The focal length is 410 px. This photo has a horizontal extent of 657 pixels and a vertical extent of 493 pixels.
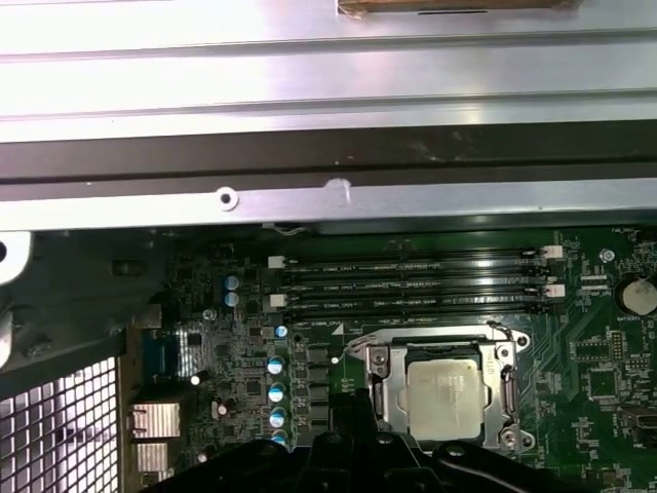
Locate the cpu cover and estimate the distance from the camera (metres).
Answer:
(379, 388), 0.222 metres

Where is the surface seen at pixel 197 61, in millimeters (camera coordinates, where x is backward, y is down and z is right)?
(-257, -120, -82)

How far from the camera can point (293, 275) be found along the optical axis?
0.23m

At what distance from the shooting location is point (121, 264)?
0.483ft

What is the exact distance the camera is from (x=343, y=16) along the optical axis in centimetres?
25.8

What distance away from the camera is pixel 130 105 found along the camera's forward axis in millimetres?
256

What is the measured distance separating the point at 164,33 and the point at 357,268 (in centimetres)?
19.3

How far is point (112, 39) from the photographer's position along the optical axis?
25.6 cm

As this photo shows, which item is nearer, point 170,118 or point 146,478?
point 146,478

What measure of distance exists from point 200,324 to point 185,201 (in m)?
0.16

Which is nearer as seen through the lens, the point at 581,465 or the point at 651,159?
the point at 651,159

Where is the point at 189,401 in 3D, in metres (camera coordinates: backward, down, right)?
(-0.218, 0.081, -0.074)

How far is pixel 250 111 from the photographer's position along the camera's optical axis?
0.26 metres

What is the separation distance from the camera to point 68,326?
5.03 inches

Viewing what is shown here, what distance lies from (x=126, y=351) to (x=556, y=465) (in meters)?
0.24

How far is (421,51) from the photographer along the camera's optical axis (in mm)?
258

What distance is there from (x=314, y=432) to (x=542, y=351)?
0.445 feet

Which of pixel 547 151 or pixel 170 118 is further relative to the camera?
pixel 170 118
